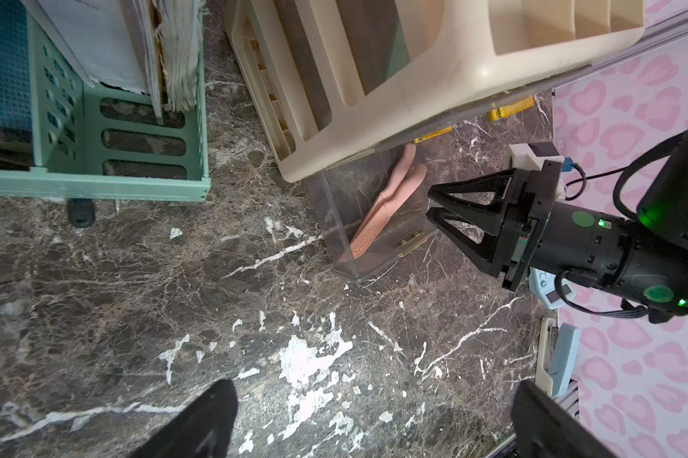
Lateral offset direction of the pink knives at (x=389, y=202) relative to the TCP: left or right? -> right
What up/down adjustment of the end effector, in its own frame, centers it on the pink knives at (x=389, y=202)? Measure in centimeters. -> down: 4.4 cm
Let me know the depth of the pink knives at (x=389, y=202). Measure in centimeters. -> 37.1 cm
